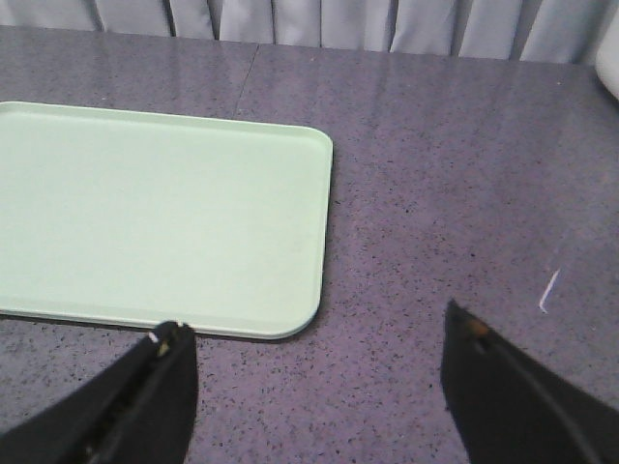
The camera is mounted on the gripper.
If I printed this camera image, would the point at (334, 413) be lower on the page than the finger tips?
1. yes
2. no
1
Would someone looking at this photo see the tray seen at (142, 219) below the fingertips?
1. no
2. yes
1
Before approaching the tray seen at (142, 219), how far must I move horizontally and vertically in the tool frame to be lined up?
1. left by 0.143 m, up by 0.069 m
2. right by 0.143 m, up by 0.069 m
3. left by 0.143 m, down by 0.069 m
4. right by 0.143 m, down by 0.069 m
3
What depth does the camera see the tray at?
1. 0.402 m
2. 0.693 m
1
